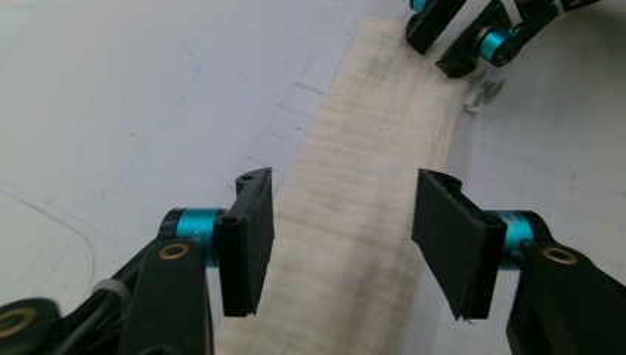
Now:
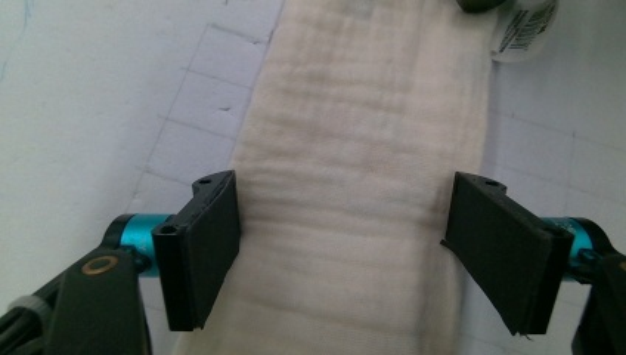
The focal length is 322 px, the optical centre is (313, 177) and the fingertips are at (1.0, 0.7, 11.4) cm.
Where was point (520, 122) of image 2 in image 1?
[488, 149]
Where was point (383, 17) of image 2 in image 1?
[392, 79]
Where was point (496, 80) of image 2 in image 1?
[472, 123]
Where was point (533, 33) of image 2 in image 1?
[495, 95]
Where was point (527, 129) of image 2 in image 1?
[493, 154]
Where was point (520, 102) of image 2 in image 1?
[488, 138]
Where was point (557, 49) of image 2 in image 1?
[515, 106]
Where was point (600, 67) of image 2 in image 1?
[545, 118]
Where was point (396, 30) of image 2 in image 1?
[400, 86]
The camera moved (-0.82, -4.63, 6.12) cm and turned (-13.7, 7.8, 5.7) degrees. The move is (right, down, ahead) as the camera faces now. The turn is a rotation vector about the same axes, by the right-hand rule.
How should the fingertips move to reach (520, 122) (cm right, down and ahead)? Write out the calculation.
Match in image 1: (488, 149)
Lens distortion: small
Without the rotation = (488, 149) rotated by (13.7, -7.8, -5.7) degrees = (435, 57)
Disparity in x = 435 - 520 = -85 px
Pixels from centre = 435 - 313 = 122 px
Depth = (focal length · move right - pixels from centre · move ahead) / disparity = (322 · (-0.82) - 122 · 6.12) / (-85) = (-264.04 - 746.64) / (-85) = -1010.68 / (-85) = 11.9 cm
Right of the camera = (x - centre x) · depth / focal length = (520 - 313) · 11.9 / 322 = 7.7 cm
Down from the camera = (y - centre y) · depth / focal length = (122 - 177) · 11.9 / 322 = -2.0 cm
Offset = (right, down, depth) - fingertips = (7.7, -2.0, 11.9) - (1.0, 0.7, 11.4) = (6.7, -2.7, 0.5) cm
Would the fingertips close on that exact spot? no
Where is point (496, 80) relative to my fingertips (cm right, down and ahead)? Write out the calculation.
Match in image 1: (472, 123)
Lens distortion: small
Without the rotation = (472, 123) rotated by (13.7, -7.8, -5.7) degrees = (420, 30)
Disparity in x = 420 - 496 = -76 px
Pixels from centre = 420 - 313 = 107 px
Depth = (focal length · move right - pixels from centre · move ahead) / disparity = (322 · (-0.82) - 107 · 6.12) / (-76) = (-264.04 - 654.84) / (-76) = -918.88 / (-76) = 12.1 cm
Right of the camera = (x - centre x) · depth / focal length = (496 - 313) · 12.1 / 322 = 6.9 cm
Down from the camera = (y - centre y) · depth / focal length = (80 - 177) · 12.1 / 322 = -3.6 cm
Offset = (right, down, depth) - fingertips = (6.9, -3.6, 12.1) - (1.0, 0.7, 11.4) = (5.9, -4.3, 0.7) cm
Would the fingertips close on that exact spot? no
